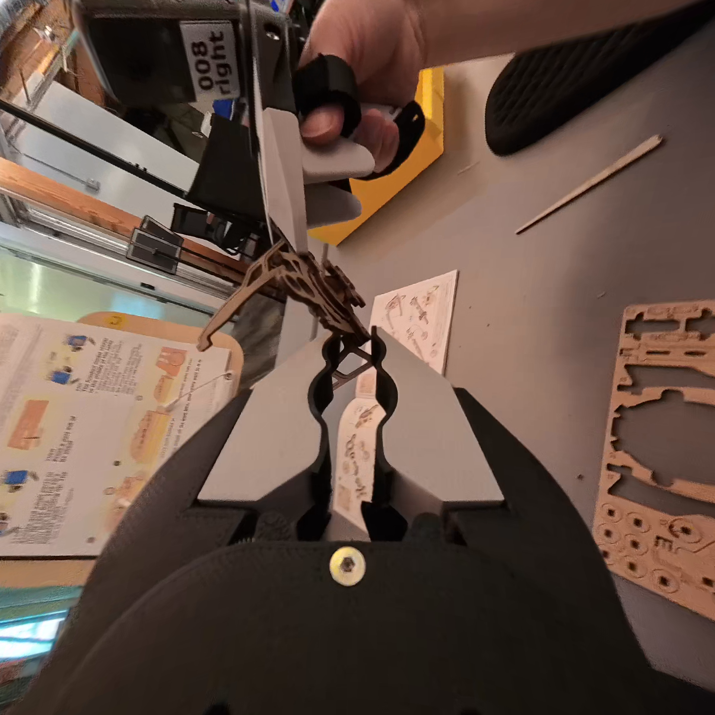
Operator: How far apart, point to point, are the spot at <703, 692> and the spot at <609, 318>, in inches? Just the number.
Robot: 7.8
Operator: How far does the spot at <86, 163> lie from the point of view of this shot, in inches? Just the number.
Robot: 163.5
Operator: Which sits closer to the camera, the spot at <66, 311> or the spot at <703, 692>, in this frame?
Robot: spot at <703, 692>
